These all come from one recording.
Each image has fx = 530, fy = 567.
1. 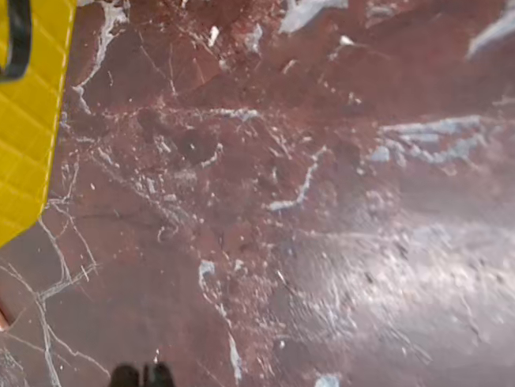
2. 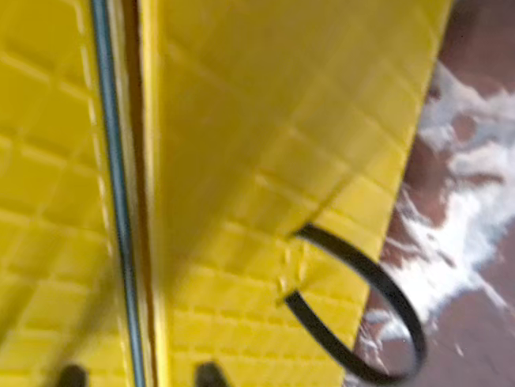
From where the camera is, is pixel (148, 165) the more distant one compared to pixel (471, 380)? Nope
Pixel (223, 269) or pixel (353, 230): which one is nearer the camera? Pixel (223, 269)
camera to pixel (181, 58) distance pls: 74 mm
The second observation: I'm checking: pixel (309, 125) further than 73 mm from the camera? Yep
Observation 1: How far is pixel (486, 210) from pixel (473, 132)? 23 mm
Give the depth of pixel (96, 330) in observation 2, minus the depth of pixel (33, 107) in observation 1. -43 mm
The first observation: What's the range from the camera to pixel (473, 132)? 174 mm
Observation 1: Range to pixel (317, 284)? 226 mm
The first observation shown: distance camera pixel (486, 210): 182 mm
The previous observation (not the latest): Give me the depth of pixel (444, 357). 211 mm
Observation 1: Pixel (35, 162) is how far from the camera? 162 mm
